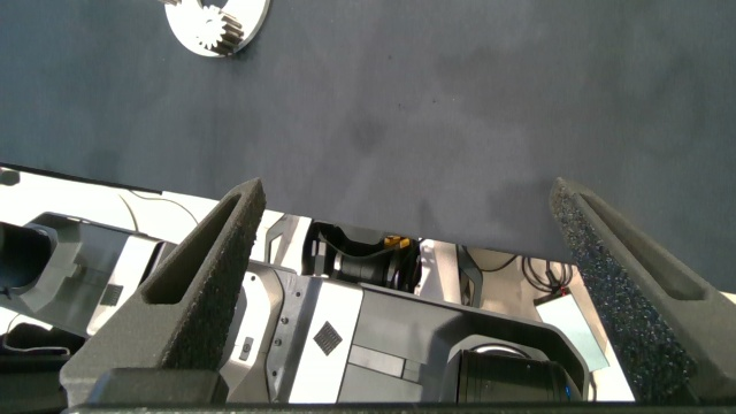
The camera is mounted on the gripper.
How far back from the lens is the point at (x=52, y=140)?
52.3 cm
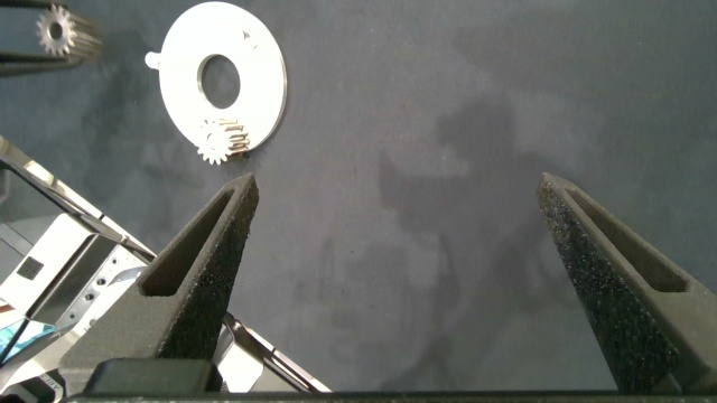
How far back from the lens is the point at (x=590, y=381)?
31.6 cm
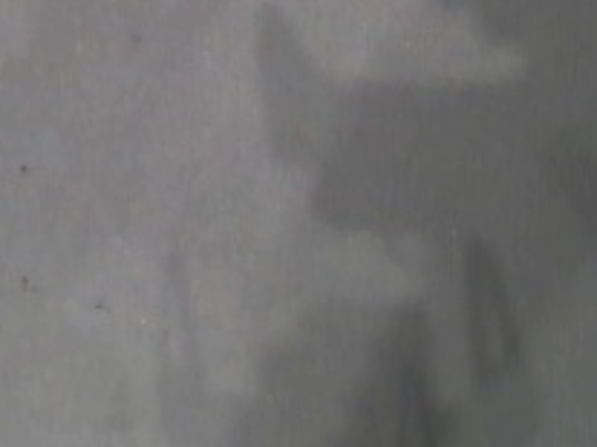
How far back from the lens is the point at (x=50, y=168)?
34.1 cm
